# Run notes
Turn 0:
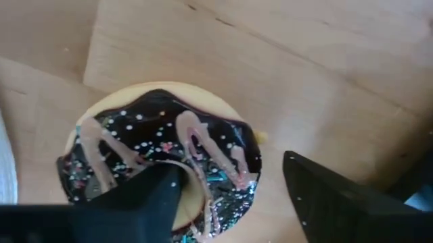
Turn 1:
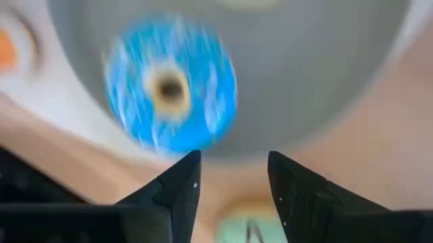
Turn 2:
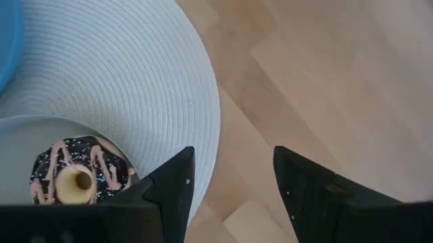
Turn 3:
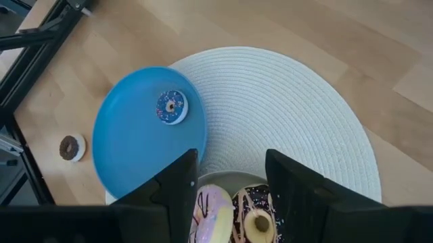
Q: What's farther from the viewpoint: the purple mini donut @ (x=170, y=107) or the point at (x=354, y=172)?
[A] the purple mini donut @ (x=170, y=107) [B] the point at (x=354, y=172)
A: [A] the purple mini donut @ (x=170, y=107)
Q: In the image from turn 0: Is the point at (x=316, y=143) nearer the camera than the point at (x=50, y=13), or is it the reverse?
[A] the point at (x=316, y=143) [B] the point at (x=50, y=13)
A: [B] the point at (x=50, y=13)
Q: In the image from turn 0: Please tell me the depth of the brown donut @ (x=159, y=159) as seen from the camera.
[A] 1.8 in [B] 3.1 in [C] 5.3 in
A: [B] 3.1 in
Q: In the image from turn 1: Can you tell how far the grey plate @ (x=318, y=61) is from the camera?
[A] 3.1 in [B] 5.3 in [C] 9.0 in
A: [B] 5.3 in
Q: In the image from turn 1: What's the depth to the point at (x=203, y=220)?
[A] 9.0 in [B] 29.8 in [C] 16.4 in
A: [A] 9.0 in
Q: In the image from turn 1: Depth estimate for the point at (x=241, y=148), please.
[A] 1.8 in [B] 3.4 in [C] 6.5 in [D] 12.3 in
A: [C] 6.5 in
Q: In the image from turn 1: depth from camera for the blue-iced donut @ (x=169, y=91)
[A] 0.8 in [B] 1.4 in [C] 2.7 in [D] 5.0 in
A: [D] 5.0 in
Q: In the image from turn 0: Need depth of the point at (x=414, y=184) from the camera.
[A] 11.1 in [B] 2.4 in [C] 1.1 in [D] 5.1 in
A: [D] 5.1 in
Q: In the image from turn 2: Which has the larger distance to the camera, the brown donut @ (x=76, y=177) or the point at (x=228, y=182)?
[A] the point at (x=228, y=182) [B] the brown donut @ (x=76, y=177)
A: [A] the point at (x=228, y=182)
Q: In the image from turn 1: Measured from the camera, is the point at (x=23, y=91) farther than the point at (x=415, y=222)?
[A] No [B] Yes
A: [B] Yes
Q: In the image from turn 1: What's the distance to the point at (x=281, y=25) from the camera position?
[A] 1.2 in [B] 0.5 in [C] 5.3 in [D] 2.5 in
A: [C] 5.3 in
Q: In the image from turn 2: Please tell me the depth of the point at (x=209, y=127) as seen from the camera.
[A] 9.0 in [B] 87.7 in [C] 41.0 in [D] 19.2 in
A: [A] 9.0 in
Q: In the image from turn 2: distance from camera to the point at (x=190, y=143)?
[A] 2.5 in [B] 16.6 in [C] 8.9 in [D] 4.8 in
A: [C] 8.9 in
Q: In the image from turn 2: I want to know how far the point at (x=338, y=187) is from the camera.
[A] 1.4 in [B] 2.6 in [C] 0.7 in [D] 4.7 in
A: [B] 2.6 in
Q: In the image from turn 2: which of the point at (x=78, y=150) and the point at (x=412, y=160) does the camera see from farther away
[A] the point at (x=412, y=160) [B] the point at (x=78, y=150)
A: [A] the point at (x=412, y=160)
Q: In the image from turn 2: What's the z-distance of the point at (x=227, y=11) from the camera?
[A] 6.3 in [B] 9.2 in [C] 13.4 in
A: [B] 9.2 in
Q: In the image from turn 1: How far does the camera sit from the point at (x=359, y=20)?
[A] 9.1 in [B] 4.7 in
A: [B] 4.7 in
